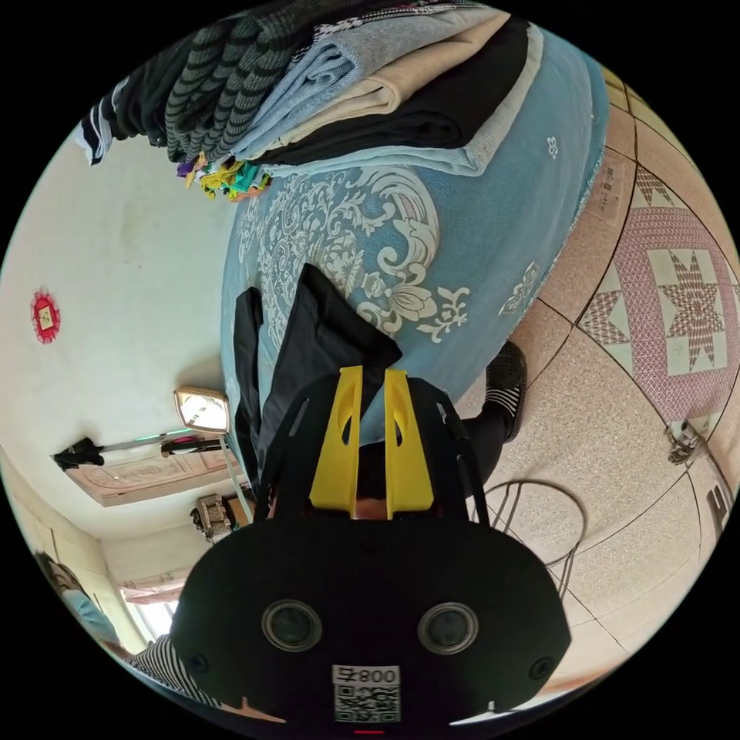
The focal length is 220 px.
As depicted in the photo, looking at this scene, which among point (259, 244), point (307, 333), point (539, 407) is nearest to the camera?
point (307, 333)

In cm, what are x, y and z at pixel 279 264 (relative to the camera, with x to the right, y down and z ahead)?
(-17.8, -21.2, 35.6)

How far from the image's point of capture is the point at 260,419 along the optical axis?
625mm

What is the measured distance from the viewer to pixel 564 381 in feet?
1.630

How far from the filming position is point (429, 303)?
189 millimetres

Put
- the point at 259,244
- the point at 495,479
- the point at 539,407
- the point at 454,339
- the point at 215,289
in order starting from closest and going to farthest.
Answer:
the point at 454,339 → the point at 259,244 → the point at 539,407 → the point at 495,479 → the point at 215,289

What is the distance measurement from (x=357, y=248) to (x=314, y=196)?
16.4cm

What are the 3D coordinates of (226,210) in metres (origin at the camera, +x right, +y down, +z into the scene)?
(-0.675, -0.763, 0.673)

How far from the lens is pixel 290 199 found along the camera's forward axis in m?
0.308

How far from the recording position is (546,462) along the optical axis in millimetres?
548

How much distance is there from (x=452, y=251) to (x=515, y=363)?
1.884 feet

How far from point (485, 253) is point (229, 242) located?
113.6 cm

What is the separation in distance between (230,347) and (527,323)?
1.188m

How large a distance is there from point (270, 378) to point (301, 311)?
24.7cm

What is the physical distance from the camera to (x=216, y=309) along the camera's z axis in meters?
0.977

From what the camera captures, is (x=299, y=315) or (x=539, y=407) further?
(x=539, y=407)

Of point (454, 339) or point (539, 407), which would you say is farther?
point (539, 407)

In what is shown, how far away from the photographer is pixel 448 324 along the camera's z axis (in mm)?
206

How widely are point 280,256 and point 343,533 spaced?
44.1 cm

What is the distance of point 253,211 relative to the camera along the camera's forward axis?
50.6cm

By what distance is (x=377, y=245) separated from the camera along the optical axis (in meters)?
0.180

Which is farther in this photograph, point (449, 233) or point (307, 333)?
point (307, 333)

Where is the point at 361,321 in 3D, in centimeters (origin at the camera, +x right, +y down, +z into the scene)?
(-1.2, -5.5, 20.9)
